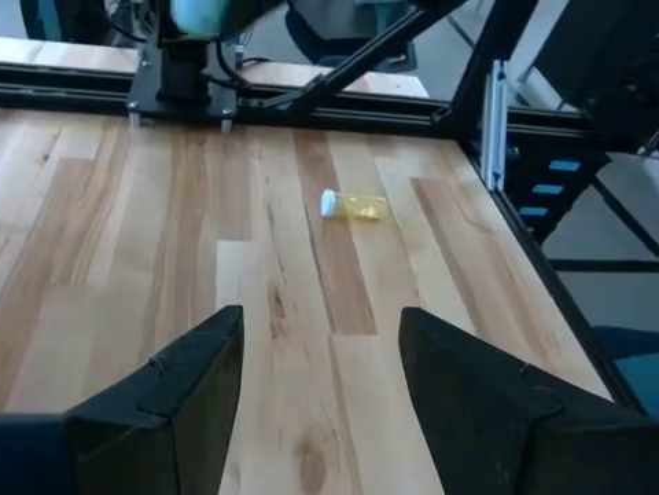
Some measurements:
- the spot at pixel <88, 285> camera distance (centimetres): 34
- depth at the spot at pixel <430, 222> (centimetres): 48
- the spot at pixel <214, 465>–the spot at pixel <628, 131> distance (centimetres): 74
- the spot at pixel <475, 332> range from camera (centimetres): 39
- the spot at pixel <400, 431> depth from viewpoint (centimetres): 31
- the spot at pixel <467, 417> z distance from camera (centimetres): 8
